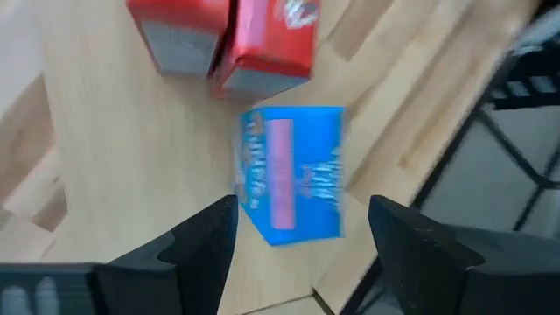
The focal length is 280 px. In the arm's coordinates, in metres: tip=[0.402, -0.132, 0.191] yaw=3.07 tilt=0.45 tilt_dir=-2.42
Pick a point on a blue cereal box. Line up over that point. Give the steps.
Blue cereal box: pixel (289, 136)
Going straight down, the gripper lands at: (282, 197)
Gap right in the image ≈ 0.003 m
Gap up in the image ≈ 0.029 m
Image right, in the arm's axes = (cos(yaw), sin(yaw)) = (cos(3.07), sin(3.07)) = (-0.997, 0.072)
Image up, in the arm's axes = (-sin(yaw), cos(yaw)) = (-0.072, -0.997)
Move = gap right × image right + gap up × image up = 0.003 × (-0.997, 0.072) + 0.029 × (-0.072, -0.997) = (-0.005, -0.029) m
New position = tip + move = (0.402, -0.132) + (-0.005, -0.029) = (0.397, -0.161) m
Distance to move = √((-0.005)² + (-0.029)²) = 0.029 m
Lined up before the move (within 0.02 m)? 0.029 ≥ 0.02, so no
